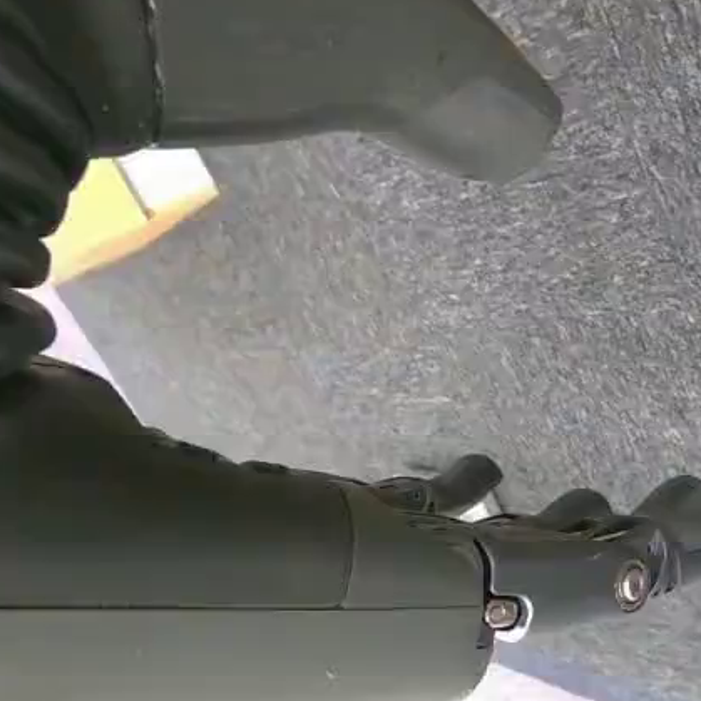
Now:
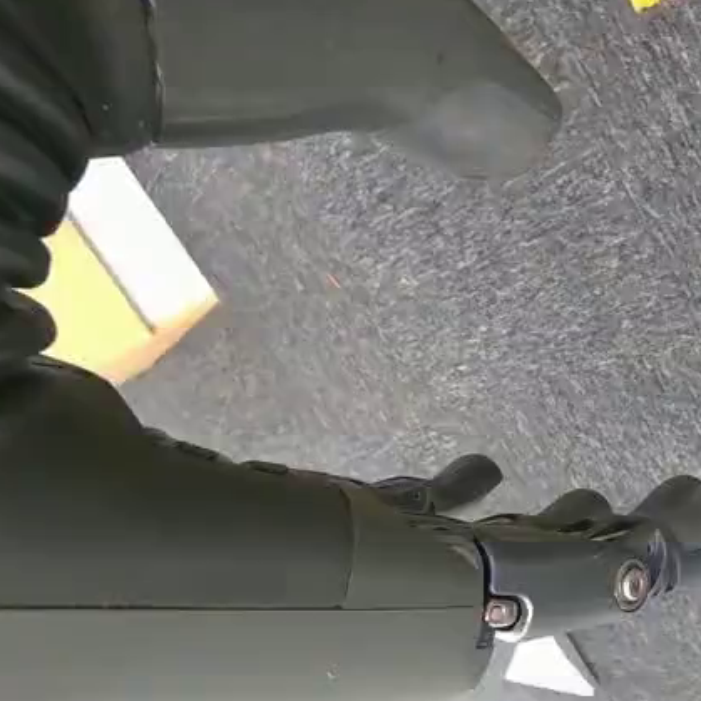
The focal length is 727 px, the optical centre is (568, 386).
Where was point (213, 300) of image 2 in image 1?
[213, 192]
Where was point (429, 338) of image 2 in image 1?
[423, 263]
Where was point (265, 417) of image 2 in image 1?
[254, 315]
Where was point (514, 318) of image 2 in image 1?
[510, 256]
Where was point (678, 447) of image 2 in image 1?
[652, 404]
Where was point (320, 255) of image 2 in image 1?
[323, 163]
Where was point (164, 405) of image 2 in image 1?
[155, 287]
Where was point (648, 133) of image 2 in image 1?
[663, 94]
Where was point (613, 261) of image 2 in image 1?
[613, 216]
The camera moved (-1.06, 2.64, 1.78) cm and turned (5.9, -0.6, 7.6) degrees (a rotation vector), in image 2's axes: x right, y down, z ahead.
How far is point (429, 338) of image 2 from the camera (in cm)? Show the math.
Match in image 1: (423, 263)
Lens distortion: small
Without the rotation = (423, 263) rotated by (-5.9, 0.6, -7.6) degrees = (423, 358)
Disparity in y = 358 - 338 = 20 px
Pixels from centre = 358 - 386 = -28 px
Depth = (focal length * move down - pixels from centre * move ahead) / disparity = (727 * 2.64 - (-28) * 1.78) / 20 = (1919.28 - (-49.84)) / 20 = 1969.12 / 20 = 98.5 cm
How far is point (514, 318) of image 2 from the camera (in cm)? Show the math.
Match in image 1: (510, 256)
Lens distortion: small
Without the rotation = (510, 256) rotated by (-5.9, 0.6, -7.6) degrees = (507, 340)
Disparity in y = 340 - 318 = 22 px
Pixels from centre = 340 - 386 = -46 px
Depth = (focal length * move down - pixels from centre * move ahead) / disparity = (727 * 2.64 - (-46) * 1.78) / 22 = (1919.28 - (-81.88)) / 22 = 2001.16 / 22 = 91.0 cm
